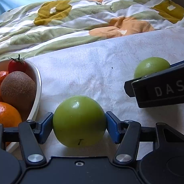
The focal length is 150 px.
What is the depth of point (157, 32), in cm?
26.9
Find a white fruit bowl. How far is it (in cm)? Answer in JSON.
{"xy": [38, 82], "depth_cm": 19.2}
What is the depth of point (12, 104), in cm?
17.9
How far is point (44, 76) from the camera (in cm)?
25.0
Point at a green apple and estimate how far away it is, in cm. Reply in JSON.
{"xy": [79, 120], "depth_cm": 12.1}
